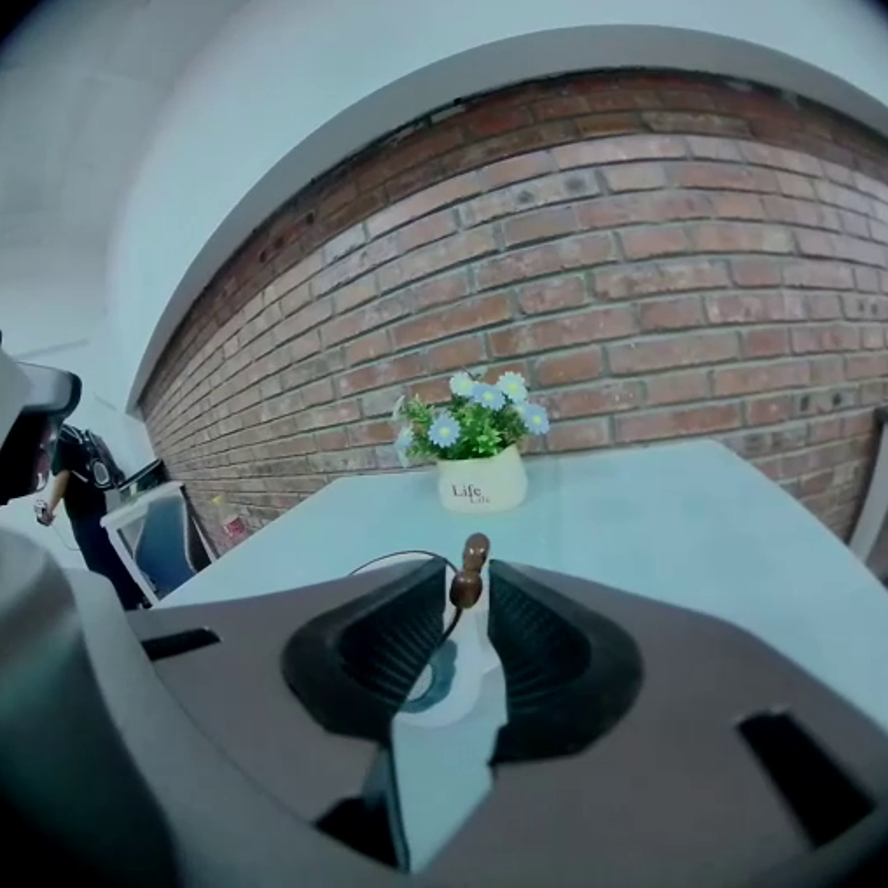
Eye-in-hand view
Prompt: What's your best estimate of how long the flower pot @ 472,485 is?
Response: Roughly 11.6cm.

